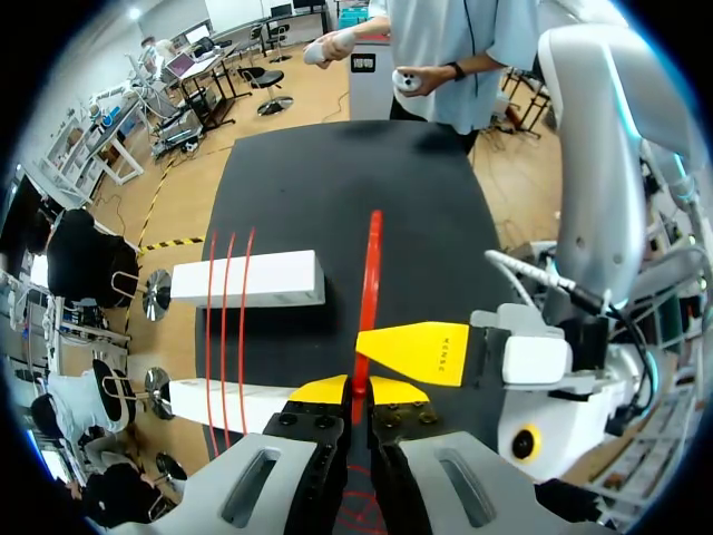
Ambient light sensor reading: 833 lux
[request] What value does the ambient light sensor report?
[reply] 833 lux
[request] Does pixel <533, 116> or pixel <236, 204> sit farther from the camera? Answer in a sentence.
[reply] Measured from the camera, the farther of pixel <533, 116> and pixel <236, 204> is pixel <533, 116>.
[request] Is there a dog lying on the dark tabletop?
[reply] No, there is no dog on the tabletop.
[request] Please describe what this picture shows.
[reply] A wide-angle view of a workspace shows a gripper and another robot arm over a dark table bearing white boxes and red strands, with a standing person and other people in the surrounding room.
[request] farther from camera: pixel <310, 200> or the white boxes at pixel <251, 280>? Answer in a sentence.
[reply] Comparing how far pixel <310, 200> and the white boxes at pixel <251, 280> are from the camera, the farther is pixel <310, 200>.
[request] Depth to pixel <529, 142>, please. Tell me briefly.
[reply] Measured from the camera, pixel <529, 142> is 1737mm away.
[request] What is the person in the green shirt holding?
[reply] The shirt is light blue rather than green, and the person is holding white handheld devices.
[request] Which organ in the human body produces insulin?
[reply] The pancreas
[request] What's the z-distance of pixel <257, 294> from the camera? Tell me briefly.
[reply] Pixel <257, 294> is at a depth of 337mm.
